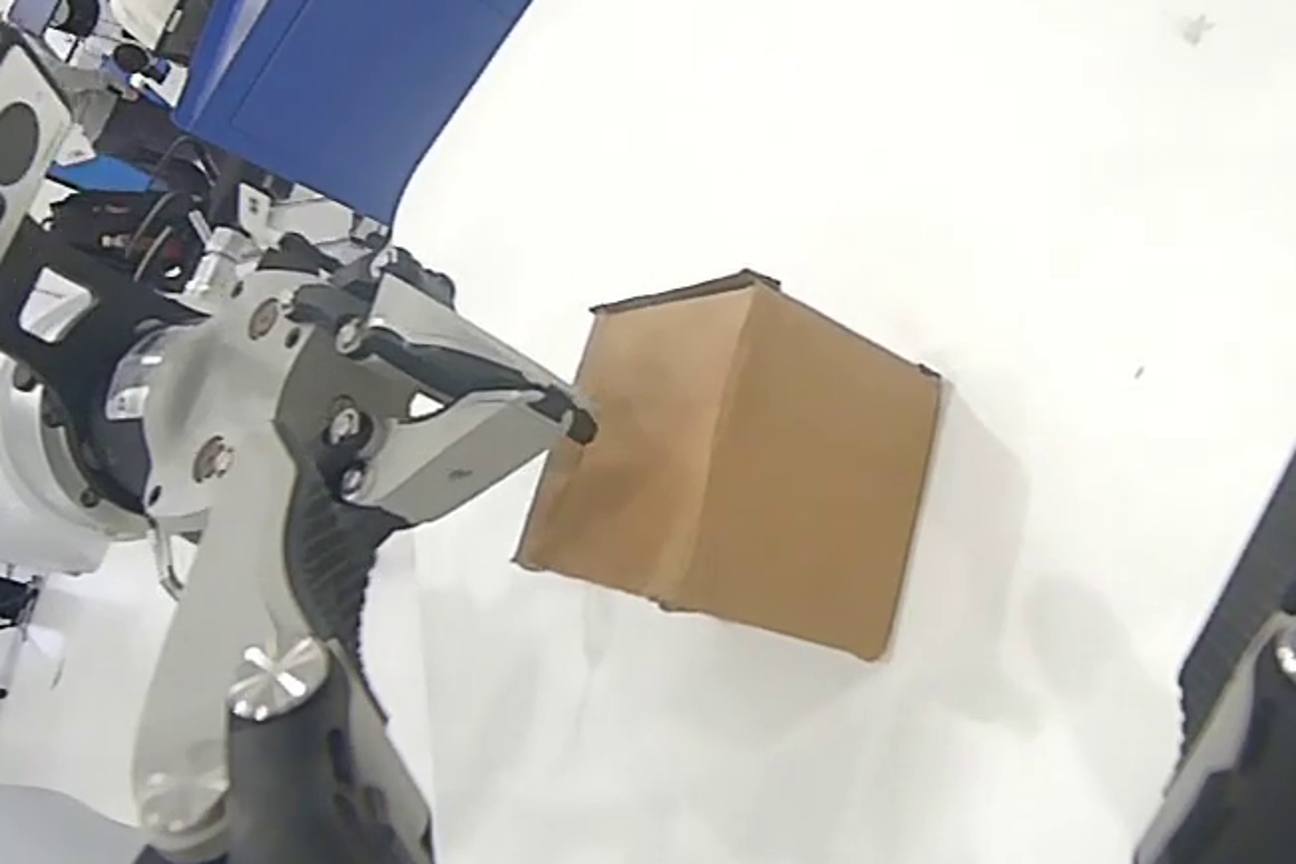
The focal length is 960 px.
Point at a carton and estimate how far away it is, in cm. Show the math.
Pixel: (751, 466)
Endpoints: (697, 614), (790, 297)
Size in pixels = √((790 − 697)² + (614 − 297)²) = 330 px
Real size ≈ 8.2 cm
Distance = focal length × real size ÷ size in pixels = 960 × 8.2 ÷ 330 = 23.9 cm
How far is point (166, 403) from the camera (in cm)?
24.1
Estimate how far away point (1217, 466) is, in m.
0.22
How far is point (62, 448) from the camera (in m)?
0.26
